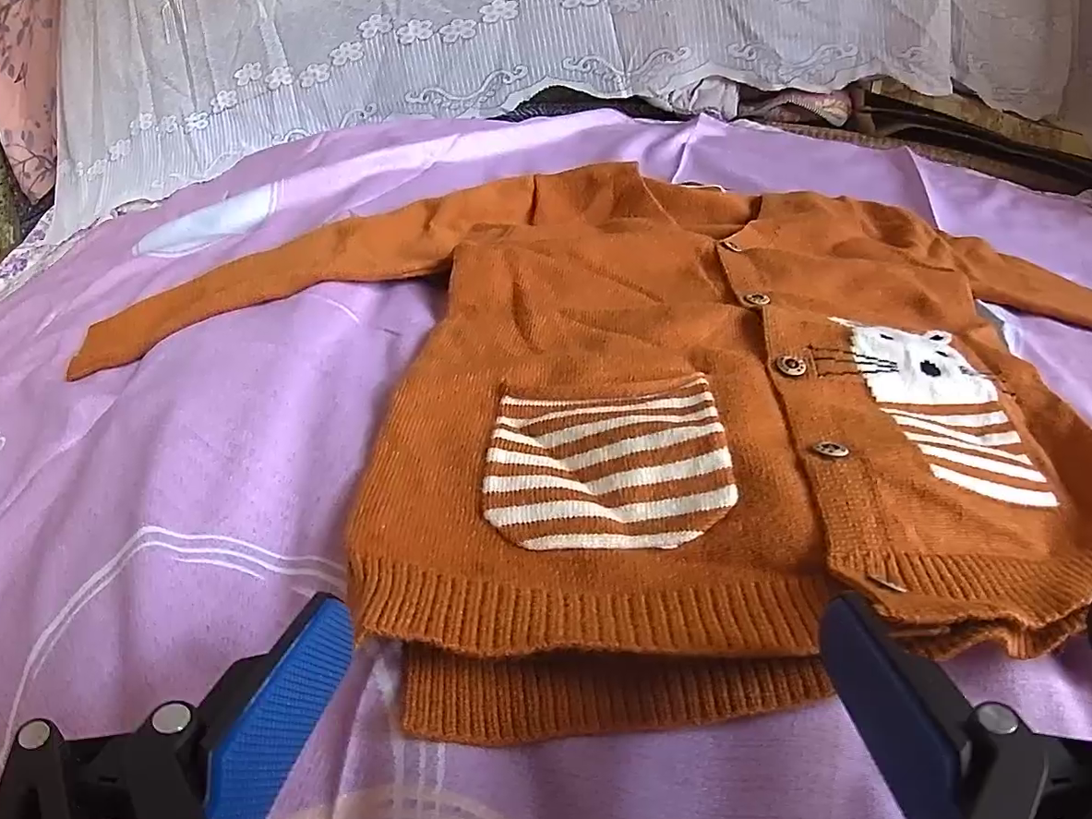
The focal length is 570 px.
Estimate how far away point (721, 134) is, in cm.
52.5
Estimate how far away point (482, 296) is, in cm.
26.8
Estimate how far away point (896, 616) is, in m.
0.109
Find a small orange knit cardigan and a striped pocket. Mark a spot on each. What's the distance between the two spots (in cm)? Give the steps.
Small orange knit cardigan: at (679, 415), depth ≈ 18.8 cm
Striped pocket: at (577, 474), depth ≈ 17.9 cm
Difference across the image ≈ 3.9 cm
Depth difference = 18.8 - 17.9 = 0.9 cm
Distance = √(difference across the image² + depth difference²) = √(3.9² + 0.9²) = 4.0 cm
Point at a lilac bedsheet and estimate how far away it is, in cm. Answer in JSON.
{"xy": [126, 533], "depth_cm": 14.1}
